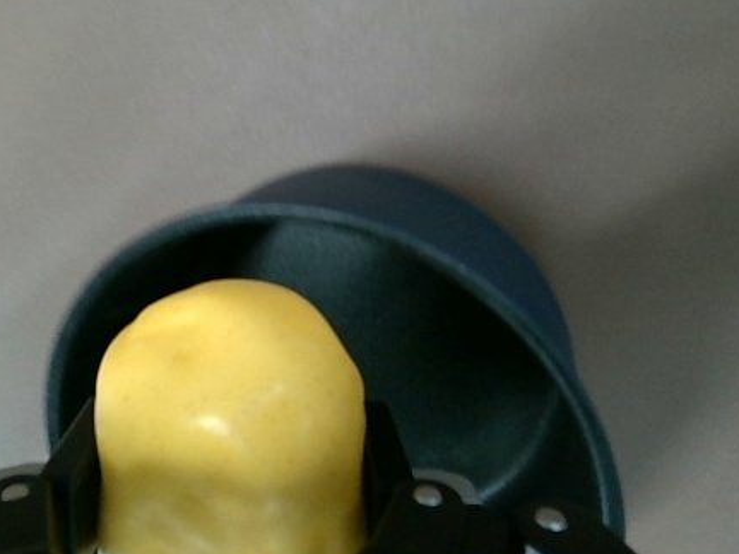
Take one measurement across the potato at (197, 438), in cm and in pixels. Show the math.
Real span: about 5.1 cm
Opposite edges: (96, 438), (365, 438)
Span in pixels = 365 - 96 = 269 px
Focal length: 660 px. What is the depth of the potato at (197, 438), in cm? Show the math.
Depth = focal length * real span / span in pixels = 660 * 5.1 / 269 = 12.5 cm
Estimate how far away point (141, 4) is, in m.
0.260
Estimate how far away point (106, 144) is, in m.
0.281
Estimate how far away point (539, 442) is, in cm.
23.3
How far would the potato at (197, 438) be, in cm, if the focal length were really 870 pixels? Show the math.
Depth = focal length * real span / span in pixels = 870 * 5.1 / 269 = 16.5 cm
